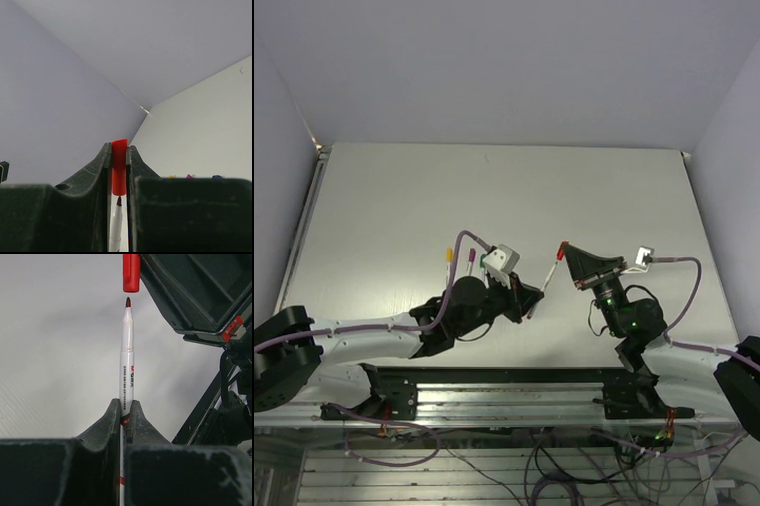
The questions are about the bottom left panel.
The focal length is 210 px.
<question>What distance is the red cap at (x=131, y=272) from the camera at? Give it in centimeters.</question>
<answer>12.8 centimeters</answer>
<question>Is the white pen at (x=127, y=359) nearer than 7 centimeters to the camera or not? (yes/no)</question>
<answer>No</answer>
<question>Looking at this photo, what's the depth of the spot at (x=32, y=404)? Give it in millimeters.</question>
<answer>277 millimeters</answer>
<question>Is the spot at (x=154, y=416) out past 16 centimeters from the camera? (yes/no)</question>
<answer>Yes</answer>
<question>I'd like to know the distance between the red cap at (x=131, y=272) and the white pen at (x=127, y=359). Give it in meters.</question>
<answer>0.054 meters</answer>
